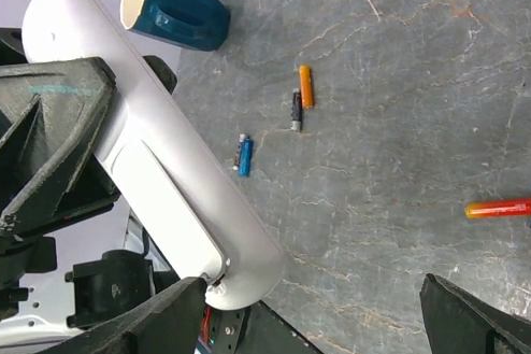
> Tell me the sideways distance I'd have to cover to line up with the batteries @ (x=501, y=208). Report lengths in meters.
0.119 m to the right
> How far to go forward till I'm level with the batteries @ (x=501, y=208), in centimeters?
roughly 9.6 cm
